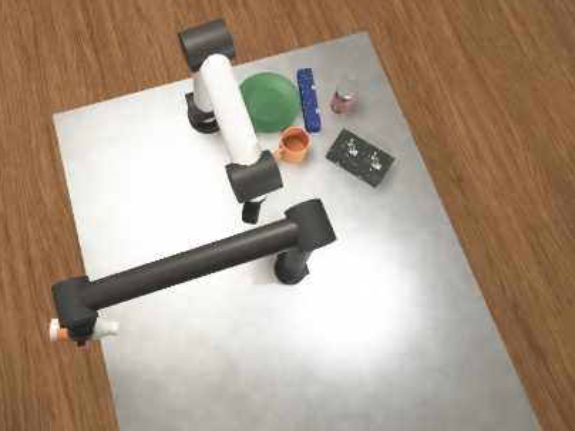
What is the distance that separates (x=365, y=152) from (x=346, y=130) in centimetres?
8.8

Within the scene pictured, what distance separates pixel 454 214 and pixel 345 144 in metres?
1.23

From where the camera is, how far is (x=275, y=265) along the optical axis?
1.50 meters

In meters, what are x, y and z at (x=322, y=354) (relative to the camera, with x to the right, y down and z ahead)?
(0.092, 0.377, 1.490)

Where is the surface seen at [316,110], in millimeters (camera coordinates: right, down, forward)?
(90, -323, 1614)

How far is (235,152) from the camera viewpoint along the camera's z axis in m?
1.12

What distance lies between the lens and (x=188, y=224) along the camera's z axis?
153.6 centimetres

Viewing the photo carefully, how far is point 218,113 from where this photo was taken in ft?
3.66

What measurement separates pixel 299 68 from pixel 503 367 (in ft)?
3.42

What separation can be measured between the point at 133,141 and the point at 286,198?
50.4 cm

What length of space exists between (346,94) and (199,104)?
43.3cm

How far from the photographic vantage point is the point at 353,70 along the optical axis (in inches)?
67.14

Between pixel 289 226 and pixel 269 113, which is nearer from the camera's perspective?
pixel 289 226

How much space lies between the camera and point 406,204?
161.5 cm

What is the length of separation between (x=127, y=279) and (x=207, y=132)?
776 millimetres

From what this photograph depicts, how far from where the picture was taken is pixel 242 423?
4.687ft

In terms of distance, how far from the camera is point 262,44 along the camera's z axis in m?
2.74

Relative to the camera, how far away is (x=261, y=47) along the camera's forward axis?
273.1 centimetres

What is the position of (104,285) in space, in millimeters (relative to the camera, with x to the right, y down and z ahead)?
(-322, 123, 915)
